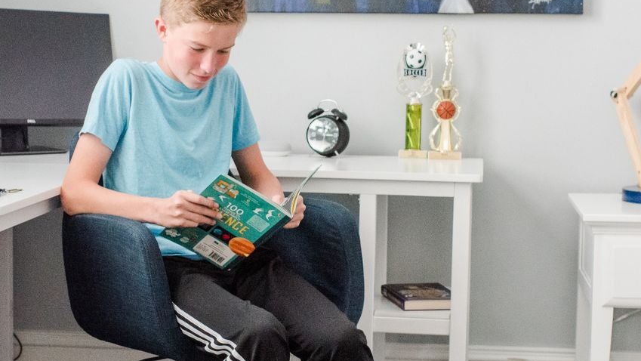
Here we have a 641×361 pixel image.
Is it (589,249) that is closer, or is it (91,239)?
(91,239)

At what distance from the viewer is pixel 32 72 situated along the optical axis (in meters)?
2.86

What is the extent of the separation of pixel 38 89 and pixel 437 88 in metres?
1.03

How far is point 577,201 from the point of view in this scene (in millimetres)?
2752

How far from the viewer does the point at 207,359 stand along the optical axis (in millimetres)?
2072

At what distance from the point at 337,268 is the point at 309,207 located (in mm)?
139

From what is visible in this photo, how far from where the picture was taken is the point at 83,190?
7.00 feet

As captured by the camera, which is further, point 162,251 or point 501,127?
point 501,127

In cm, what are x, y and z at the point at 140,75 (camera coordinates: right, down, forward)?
(-36, -21, 220)

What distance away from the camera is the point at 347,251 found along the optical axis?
2312 mm

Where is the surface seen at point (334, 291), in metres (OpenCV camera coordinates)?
(0.03, 0.23, 2.34)

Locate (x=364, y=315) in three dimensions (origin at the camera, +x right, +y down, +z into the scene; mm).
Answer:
(101, 314, 2614)

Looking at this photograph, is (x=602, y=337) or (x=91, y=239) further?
(x=602, y=337)

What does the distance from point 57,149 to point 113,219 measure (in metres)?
0.96

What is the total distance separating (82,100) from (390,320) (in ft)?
3.25

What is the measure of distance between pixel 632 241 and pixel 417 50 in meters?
0.72

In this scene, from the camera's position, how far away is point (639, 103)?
115 inches

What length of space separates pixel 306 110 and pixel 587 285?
2.80 ft

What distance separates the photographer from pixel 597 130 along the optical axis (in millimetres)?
2936

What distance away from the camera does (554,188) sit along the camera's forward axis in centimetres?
297

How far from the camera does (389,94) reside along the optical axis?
2.98 m
